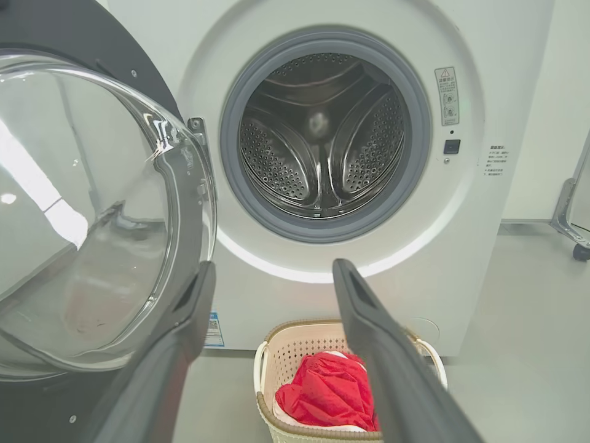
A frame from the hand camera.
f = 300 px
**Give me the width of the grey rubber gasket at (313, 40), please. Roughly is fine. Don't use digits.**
three hundred twelve millimetres

